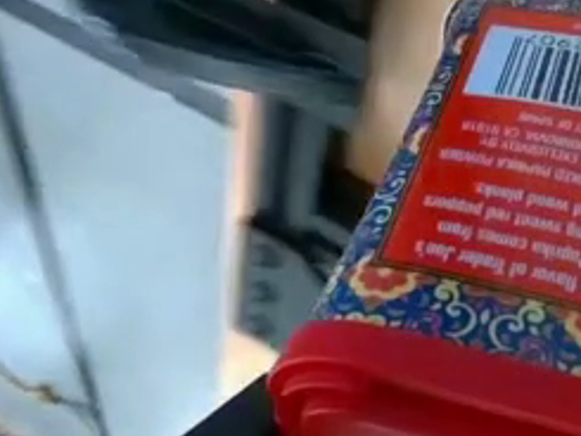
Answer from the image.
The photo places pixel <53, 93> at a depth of 182.3 centimetres.
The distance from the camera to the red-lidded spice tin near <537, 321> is 7.0 centimetres.
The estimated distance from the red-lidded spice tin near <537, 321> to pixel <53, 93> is 186.0 centimetres.
